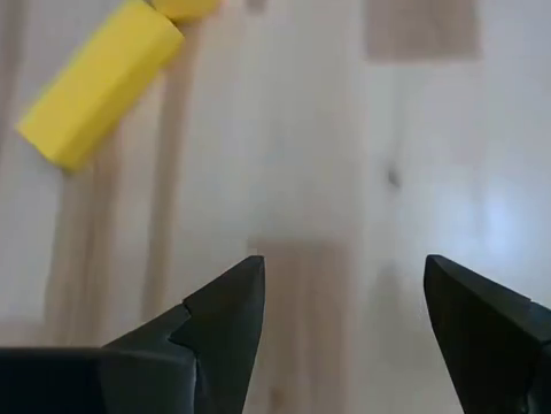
Break down the path from the hand to the block at pixel (92, 92) into its three gripper-frame parts. Answer in a sentence. Go 0.098 m to the left, 0.047 m up and 0.061 m forward.
